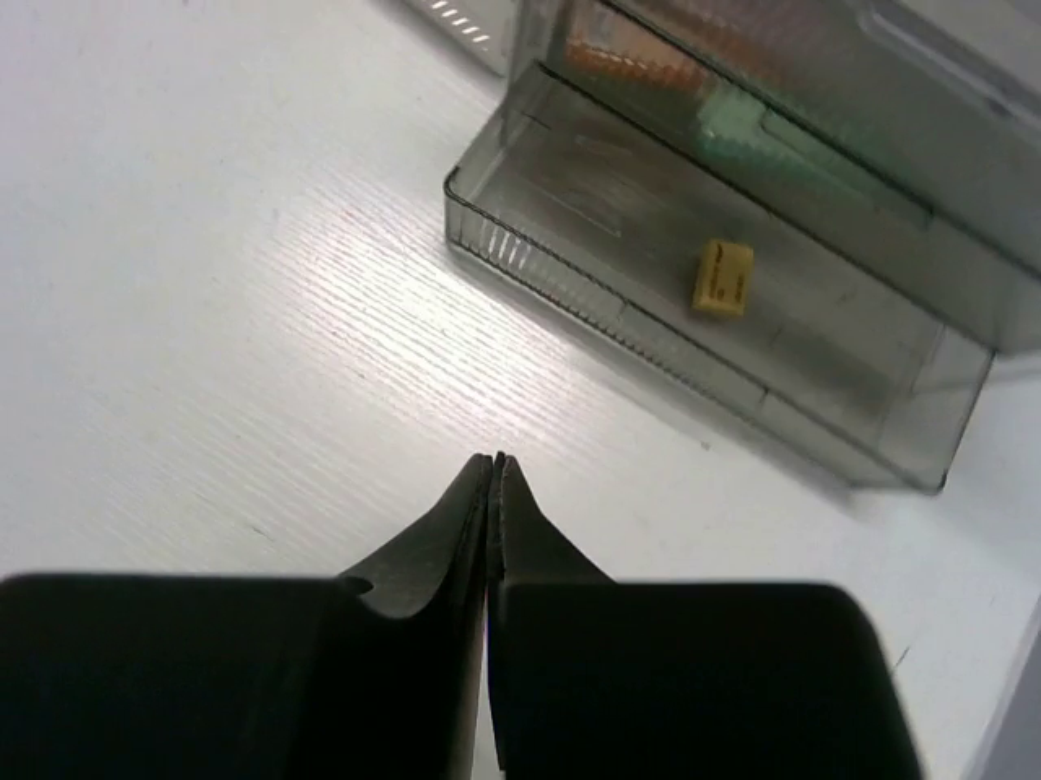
Query: Report the longest visible dimension of the small block.
Result: 0.034 meters
Query: the small block how wide
Result: 0.024 meters
